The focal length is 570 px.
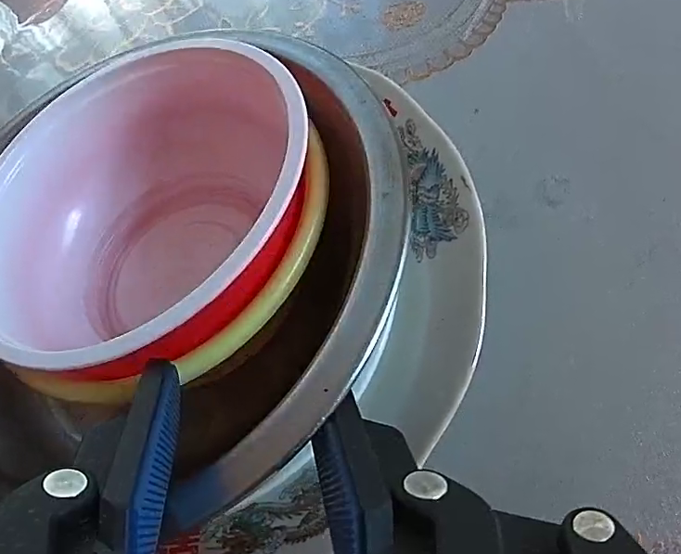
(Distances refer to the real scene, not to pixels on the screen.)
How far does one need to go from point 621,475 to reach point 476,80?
0.16 meters

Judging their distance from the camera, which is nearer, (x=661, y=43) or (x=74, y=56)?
(x=661, y=43)

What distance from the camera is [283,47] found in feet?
0.53

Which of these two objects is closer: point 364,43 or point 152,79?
point 152,79

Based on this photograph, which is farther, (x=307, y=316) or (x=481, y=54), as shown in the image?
(x=481, y=54)

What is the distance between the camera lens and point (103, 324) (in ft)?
0.57

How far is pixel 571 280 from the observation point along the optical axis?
0.576 feet

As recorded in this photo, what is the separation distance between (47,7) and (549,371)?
448 millimetres

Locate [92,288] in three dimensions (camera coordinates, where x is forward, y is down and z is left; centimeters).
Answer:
(17.8, 0.5, 8.2)

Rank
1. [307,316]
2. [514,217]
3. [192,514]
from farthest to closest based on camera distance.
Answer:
[514,217] > [307,316] > [192,514]

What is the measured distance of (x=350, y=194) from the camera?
137 mm

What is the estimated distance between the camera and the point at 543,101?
205 millimetres

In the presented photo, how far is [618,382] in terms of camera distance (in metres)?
0.16

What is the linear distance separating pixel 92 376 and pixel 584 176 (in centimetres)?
16.9

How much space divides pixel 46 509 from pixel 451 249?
117mm

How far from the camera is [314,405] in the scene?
4.11 inches

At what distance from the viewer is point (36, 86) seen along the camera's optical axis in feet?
1.08

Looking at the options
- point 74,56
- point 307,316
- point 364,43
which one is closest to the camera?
point 307,316

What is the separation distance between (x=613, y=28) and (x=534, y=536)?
21.4cm

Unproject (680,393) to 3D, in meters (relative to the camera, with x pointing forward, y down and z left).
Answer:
(0.150, 0.037, -0.105)

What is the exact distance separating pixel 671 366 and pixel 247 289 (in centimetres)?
13.0

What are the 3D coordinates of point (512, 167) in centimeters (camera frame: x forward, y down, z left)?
(19.9, -3.8, -6.4)

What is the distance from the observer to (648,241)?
0.17 m
